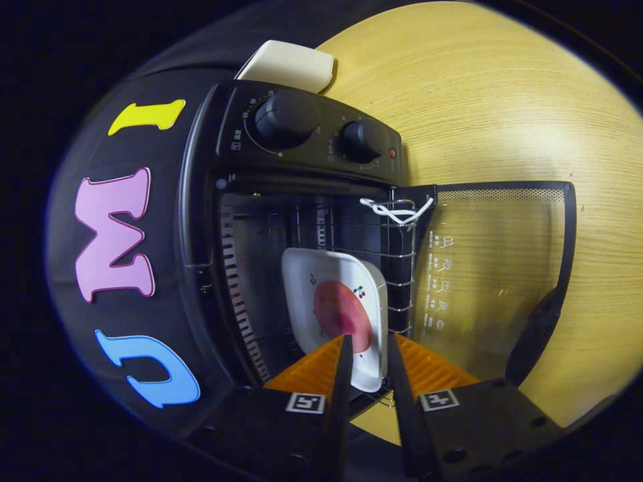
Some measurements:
<question>Who's farther from the camera here, the surface at [526, 179] or the surface at [314, 346]?</question>
<answer>The surface at [314, 346] sits farther back.</answer>
<question>What depth does the camera see the surface at [284, 161] at?</question>
<answer>11 cm or so.</answer>
<question>Report the depth value at the surface at [498, 284].</question>
<answer>Looks like 13 cm.</answer>
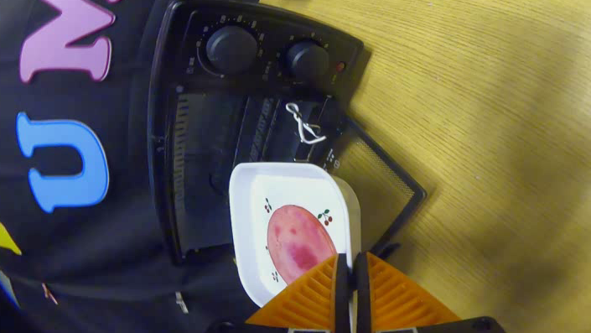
<question>What depth does the camera see the surface at [261, 24] at?</question>
<answer>17 cm or so.</answer>
<question>Report the depth value at the surface at [515, 272].</question>
<answer>Looks like 15 cm.</answer>
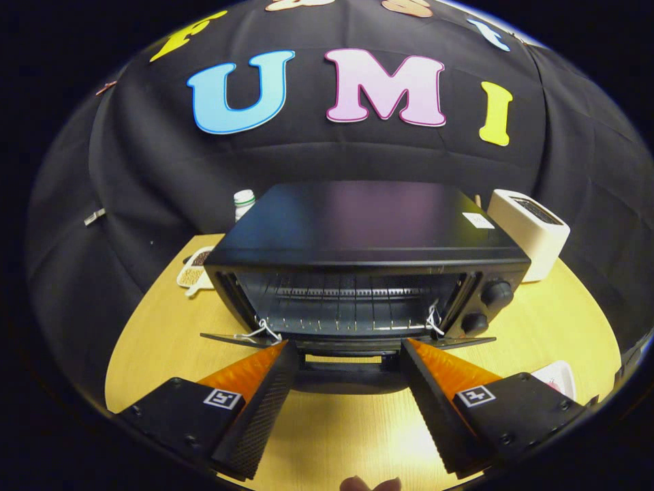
<question>What depth does the camera see the surface at [465, 103] at?</question>
<answer>47 cm or so.</answer>
<question>Report the depth value at the surface at [428, 257].</question>
<answer>Looks like 16 cm.</answer>
